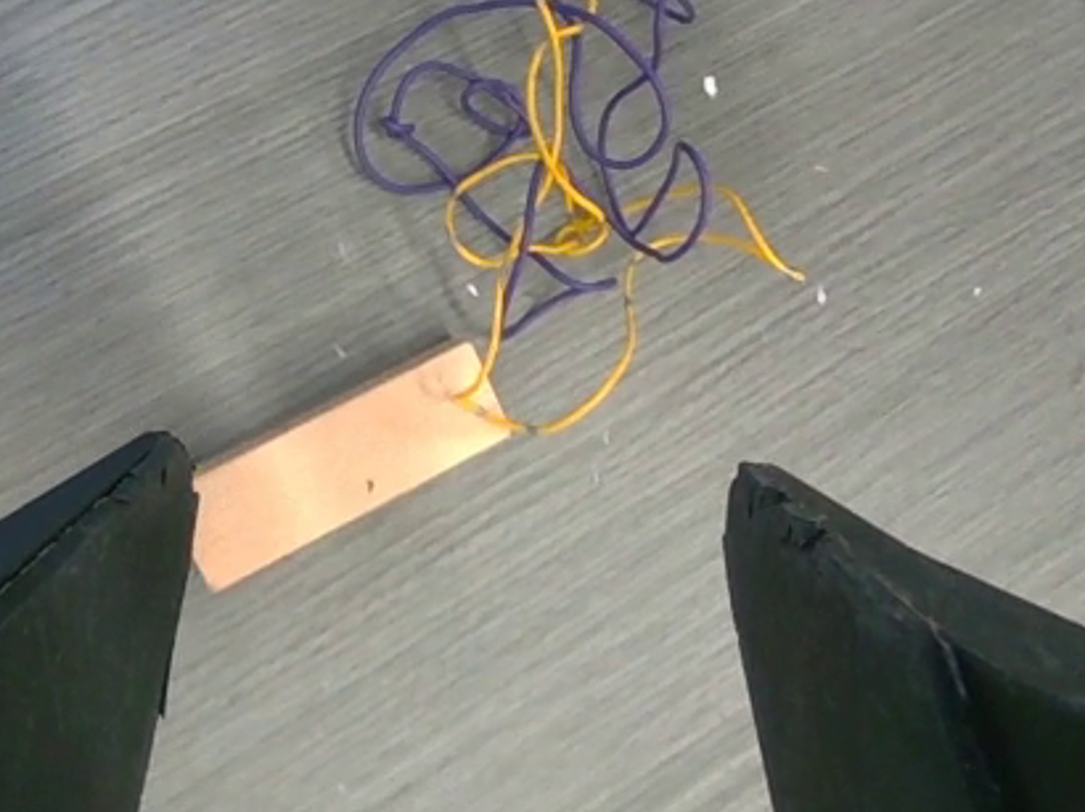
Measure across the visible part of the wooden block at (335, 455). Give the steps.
Real size ~ 2.5 cm
Edges: (315, 414), (365, 514)
Size in pixels = sqrt((365 - 315)**2 + (514 - 414)**2) = 112 px
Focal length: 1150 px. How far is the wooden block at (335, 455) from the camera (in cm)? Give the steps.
Depth = focal length * real size / size in pixels = 1150 * 2.5 / 112 = 25.7 cm
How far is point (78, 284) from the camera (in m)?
0.246
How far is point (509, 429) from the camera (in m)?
0.260
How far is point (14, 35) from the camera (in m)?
0.240
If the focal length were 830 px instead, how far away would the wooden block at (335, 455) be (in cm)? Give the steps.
Depth = focal length * real size / size in pixels = 830 * 2.5 / 112 = 18.5 cm
